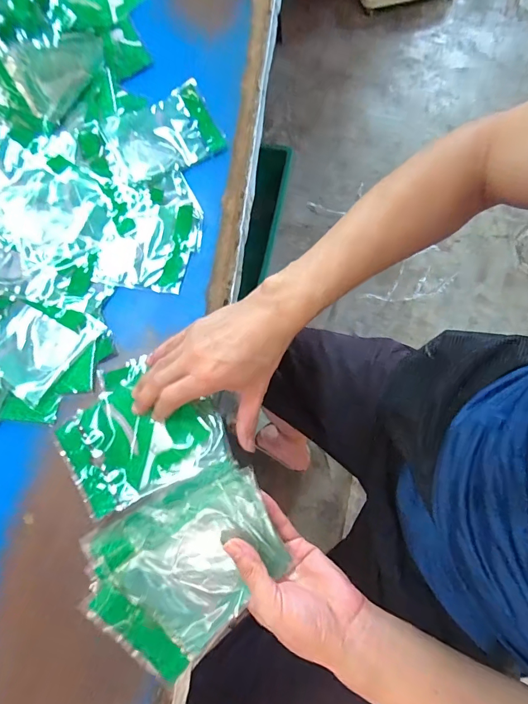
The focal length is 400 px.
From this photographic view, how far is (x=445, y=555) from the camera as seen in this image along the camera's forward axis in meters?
0.418

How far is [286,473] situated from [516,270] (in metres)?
0.904

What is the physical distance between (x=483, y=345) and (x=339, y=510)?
698mm

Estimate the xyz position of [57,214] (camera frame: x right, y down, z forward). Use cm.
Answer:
(-24.2, -16.1, 46.8)

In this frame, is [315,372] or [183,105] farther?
[315,372]

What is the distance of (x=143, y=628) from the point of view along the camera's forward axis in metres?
0.322

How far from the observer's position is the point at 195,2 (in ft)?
2.145

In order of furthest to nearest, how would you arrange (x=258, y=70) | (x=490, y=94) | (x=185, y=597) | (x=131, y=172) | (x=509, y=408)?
(x=490, y=94) → (x=258, y=70) → (x=131, y=172) → (x=509, y=408) → (x=185, y=597)

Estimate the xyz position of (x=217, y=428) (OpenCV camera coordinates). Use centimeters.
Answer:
(-4.5, 7.4, 38.6)

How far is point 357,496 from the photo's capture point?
66.2cm

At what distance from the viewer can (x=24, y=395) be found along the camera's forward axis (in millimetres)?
412

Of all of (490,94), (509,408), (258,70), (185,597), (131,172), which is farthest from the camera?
(490,94)

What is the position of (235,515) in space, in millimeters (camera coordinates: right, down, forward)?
(-24, 141, 343)

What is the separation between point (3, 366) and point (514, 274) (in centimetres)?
130.5

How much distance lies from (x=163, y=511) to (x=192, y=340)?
5.88 inches

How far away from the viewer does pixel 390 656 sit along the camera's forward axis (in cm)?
31.1

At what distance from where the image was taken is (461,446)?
39.9 cm

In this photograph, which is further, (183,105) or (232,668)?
(232,668)

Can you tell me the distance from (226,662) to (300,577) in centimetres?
34.8

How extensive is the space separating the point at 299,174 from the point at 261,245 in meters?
0.497

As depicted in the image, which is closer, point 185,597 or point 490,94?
point 185,597

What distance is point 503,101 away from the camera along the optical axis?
49.68 inches

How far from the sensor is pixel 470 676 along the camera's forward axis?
1.021ft
